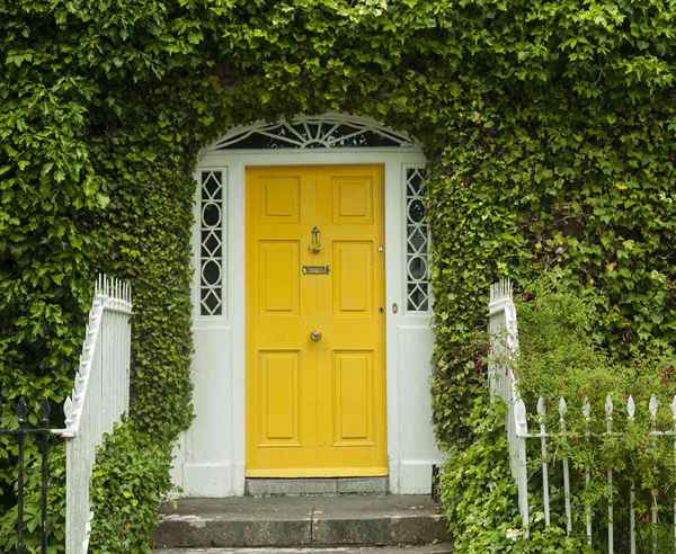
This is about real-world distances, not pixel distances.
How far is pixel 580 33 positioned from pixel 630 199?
122 cm

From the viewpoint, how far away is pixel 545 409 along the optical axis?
521cm

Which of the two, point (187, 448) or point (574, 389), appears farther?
point (187, 448)

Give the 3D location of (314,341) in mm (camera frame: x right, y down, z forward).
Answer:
(-173, 485, 7316)

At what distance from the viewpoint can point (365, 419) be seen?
7.31 meters

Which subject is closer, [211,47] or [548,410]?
[548,410]

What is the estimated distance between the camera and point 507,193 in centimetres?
697

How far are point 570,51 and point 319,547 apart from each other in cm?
373

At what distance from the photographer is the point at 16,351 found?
647cm

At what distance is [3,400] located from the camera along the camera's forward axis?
21.0ft

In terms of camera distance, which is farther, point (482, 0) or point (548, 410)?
point (482, 0)

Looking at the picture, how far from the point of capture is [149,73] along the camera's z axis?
691 centimetres

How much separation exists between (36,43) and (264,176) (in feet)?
6.13

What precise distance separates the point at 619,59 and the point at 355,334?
272 cm

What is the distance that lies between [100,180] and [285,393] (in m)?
2.06

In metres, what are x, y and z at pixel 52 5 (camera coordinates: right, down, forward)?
(-1.92, -1.83, 6.56)

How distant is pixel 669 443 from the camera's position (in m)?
5.02

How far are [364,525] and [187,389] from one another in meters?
1.76

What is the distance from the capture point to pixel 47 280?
21.3ft

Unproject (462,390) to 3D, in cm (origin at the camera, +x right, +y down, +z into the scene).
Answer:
(88, 80, 691)

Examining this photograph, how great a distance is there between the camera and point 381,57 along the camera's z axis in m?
6.86
